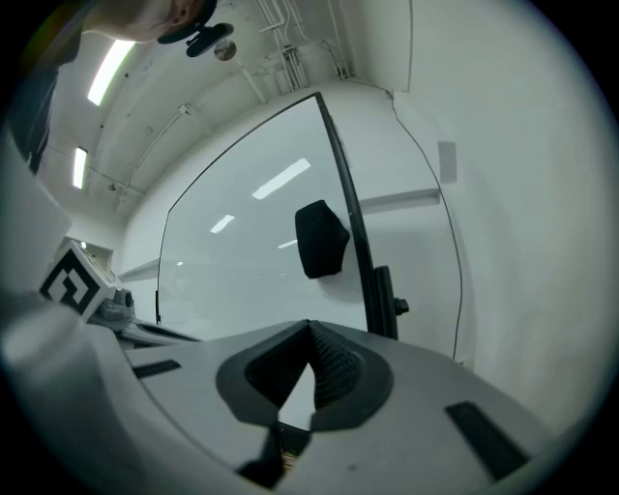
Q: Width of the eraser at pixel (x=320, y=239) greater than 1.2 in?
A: Yes
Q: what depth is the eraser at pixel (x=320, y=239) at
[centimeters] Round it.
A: 19 cm
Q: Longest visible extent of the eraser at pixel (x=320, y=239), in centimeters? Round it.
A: 11 cm
